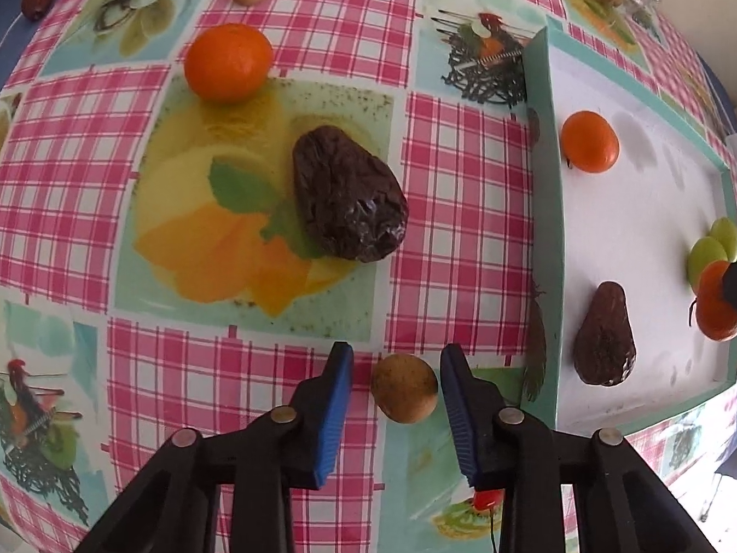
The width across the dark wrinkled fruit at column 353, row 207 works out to 4 cm.
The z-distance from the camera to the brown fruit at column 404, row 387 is 11 cm.
